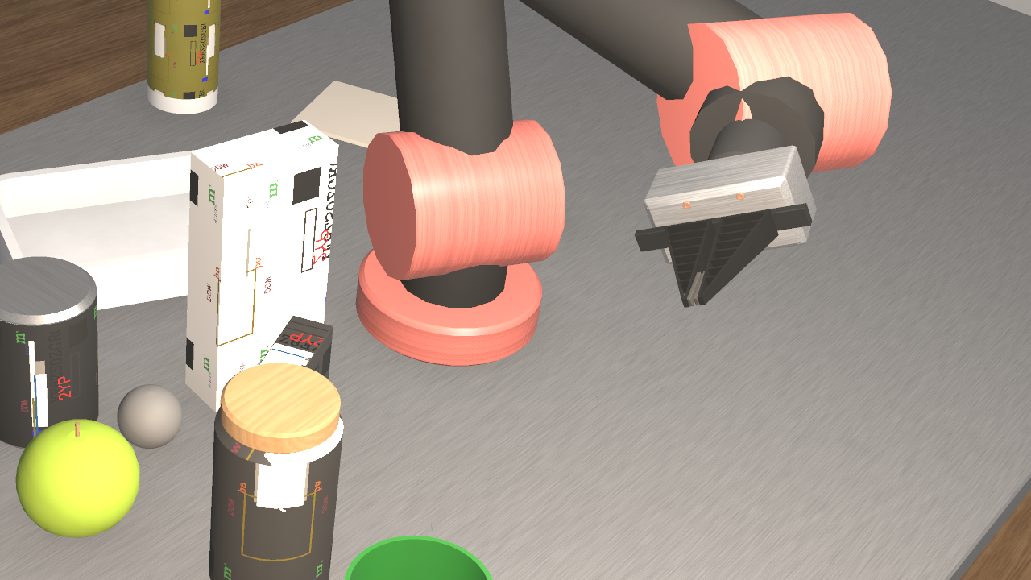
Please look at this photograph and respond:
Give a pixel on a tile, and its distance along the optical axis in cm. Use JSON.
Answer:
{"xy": [351, 113], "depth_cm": 147.8}

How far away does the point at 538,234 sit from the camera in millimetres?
1162

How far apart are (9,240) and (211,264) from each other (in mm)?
218

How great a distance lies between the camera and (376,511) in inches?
41.24

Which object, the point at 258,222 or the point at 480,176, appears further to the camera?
the point at 480,176

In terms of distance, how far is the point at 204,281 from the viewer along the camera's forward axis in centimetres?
106.1

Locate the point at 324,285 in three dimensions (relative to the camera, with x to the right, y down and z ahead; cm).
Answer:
(-13.4, -0.3, 111.7)

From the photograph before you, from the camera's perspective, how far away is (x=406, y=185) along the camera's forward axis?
1.12 m

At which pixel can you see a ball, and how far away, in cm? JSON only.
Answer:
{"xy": [150, 416], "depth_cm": 104.1}

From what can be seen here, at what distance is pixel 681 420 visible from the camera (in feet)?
3.84

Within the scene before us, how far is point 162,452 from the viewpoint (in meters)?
1.07

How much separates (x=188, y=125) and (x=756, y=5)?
71.8 centimetres

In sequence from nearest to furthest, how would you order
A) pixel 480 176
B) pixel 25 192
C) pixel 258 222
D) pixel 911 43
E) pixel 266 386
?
1. pixel 266 386
2. pixel 258 222
3. pixel 480 176
4. pixel 25 192
5. pixel 911 43

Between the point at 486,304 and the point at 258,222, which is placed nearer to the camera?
the point at 258,222

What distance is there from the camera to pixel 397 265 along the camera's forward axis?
1.16 m

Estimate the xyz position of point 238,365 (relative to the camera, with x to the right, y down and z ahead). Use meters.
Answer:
(-0.191, 0.052, 1.098)

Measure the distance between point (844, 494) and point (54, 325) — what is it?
55.0 cm

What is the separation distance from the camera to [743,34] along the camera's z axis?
3.393 feet

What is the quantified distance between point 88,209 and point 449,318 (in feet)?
1.08
